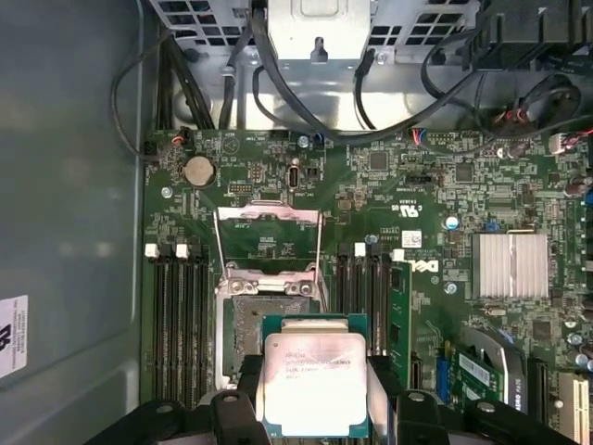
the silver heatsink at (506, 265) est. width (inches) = 1.8
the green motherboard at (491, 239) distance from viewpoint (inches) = 9.4
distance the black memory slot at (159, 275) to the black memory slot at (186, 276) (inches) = 0.7
